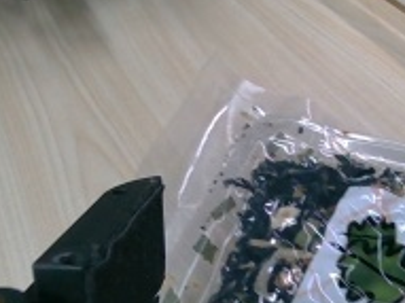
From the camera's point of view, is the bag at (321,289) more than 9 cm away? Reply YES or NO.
YES
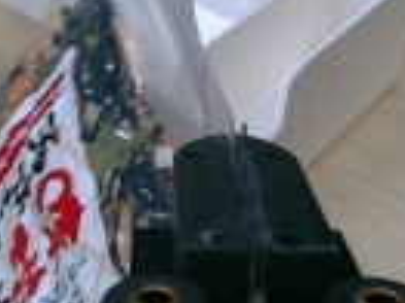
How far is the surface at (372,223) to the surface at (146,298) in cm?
26.8 cm
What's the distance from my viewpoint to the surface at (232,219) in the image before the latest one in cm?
18.0 cm
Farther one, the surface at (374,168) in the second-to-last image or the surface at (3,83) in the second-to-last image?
The surface at (3,83) in the second-to-last image
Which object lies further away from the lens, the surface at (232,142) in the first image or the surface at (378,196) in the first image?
The surface at (232,142) in the first image
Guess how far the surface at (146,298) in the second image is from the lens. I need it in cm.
7.2 cm
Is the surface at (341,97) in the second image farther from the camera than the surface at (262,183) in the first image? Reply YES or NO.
YES
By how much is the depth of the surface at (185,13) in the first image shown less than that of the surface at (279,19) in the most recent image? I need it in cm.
7.5 cm
